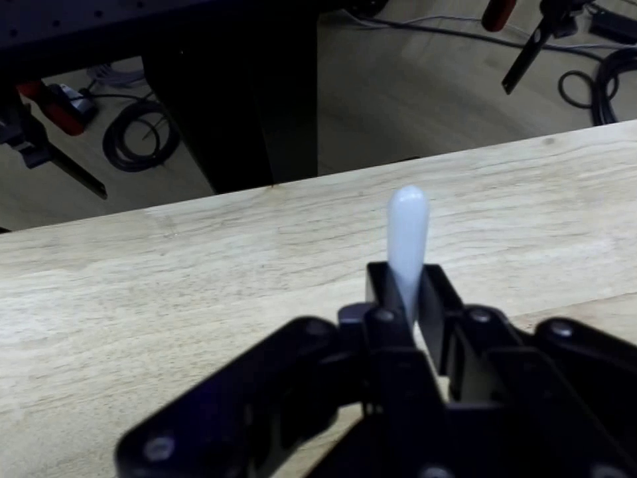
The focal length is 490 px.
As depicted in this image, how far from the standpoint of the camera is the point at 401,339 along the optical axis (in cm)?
11.7

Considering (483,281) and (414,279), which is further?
(483,281)

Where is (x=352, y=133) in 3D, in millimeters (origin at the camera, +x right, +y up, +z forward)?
(80, 248, 1148)

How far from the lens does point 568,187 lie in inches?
15.45

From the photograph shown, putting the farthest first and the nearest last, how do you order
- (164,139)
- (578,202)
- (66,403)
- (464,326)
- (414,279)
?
(164,139) → (578,202) → (66,403) → (414,279) → (464,326)

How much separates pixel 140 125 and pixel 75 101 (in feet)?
0.50

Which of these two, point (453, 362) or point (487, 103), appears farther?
point (487, 103)

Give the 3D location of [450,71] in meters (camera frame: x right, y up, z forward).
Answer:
(0.323, 0.409, 1.189)

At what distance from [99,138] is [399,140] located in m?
0.70

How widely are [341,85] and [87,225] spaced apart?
2.976ft

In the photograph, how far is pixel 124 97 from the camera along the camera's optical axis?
1160mm

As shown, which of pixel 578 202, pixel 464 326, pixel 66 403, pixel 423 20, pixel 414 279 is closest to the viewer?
pixel 464 326

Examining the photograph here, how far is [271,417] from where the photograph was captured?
10.1cm

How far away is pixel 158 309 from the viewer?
1.203 feet

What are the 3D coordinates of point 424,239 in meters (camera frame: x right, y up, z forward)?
(0.034, 0.000, 0.156)

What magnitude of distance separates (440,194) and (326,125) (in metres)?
0.80

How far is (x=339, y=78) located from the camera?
1187 mm

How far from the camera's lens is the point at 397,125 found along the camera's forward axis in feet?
3.78

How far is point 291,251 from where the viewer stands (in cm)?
37.8

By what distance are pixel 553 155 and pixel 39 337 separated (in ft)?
1.39

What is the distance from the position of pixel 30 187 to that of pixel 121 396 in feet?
3.19

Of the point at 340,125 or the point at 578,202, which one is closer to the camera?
the point at 578,202

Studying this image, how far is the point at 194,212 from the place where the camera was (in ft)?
1.26
